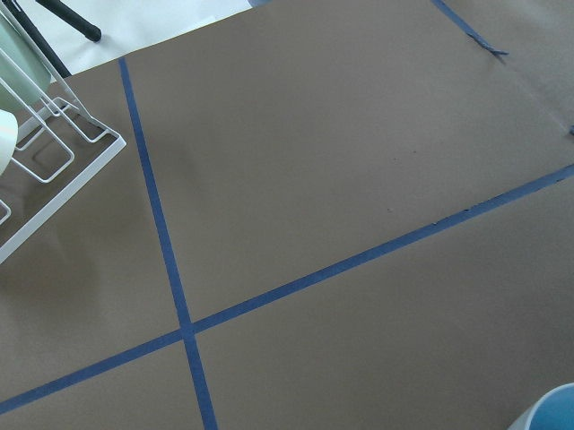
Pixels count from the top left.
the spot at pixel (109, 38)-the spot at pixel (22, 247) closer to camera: spot at pixel (22, 247)
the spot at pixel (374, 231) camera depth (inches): 15
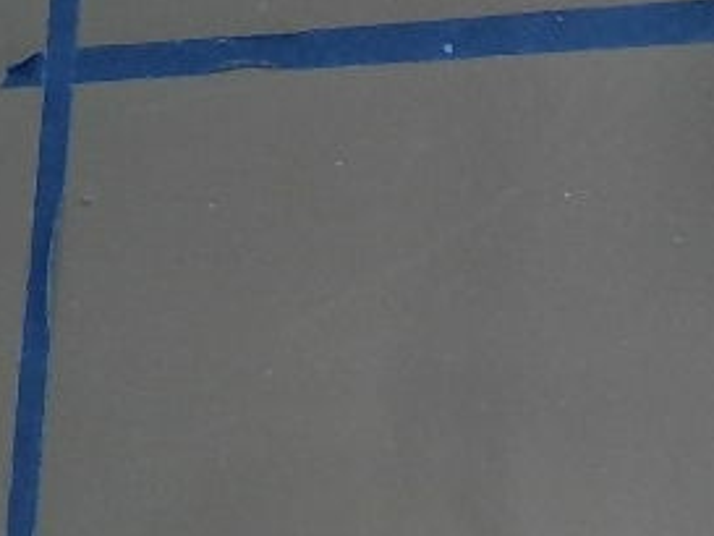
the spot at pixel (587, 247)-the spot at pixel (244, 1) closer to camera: spot at pixel (587, 247)
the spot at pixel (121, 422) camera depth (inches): 13
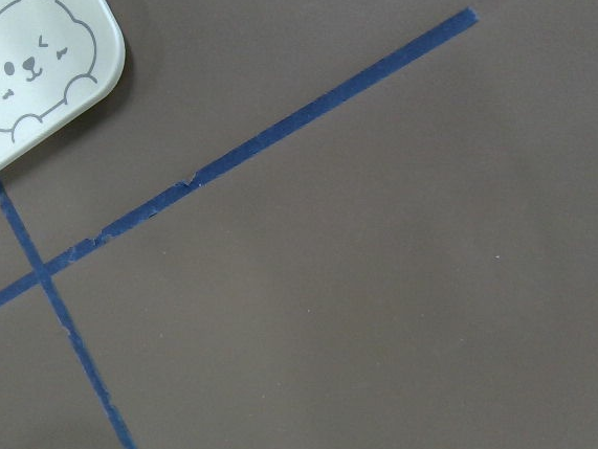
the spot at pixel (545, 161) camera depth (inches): 10
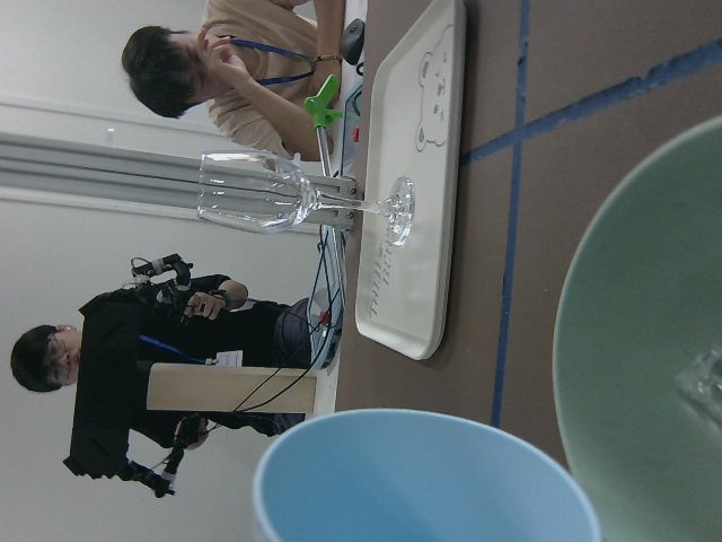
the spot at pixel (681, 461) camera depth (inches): 7
